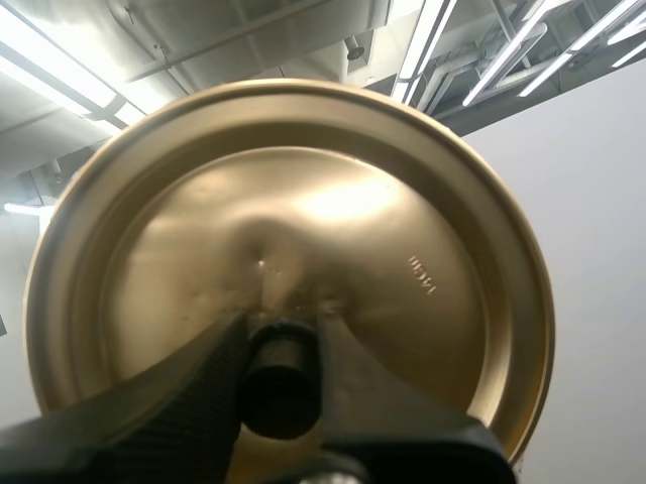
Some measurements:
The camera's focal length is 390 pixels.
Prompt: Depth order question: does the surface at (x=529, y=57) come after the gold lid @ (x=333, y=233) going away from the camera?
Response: Yes.

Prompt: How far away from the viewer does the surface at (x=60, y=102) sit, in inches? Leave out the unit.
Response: 68.6

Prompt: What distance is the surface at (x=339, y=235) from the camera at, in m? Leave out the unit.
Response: 0.136

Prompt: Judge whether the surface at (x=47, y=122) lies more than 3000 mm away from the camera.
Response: No.

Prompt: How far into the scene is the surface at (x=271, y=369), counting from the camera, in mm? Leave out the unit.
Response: 111

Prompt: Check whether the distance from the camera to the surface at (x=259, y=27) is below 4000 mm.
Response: Yes.

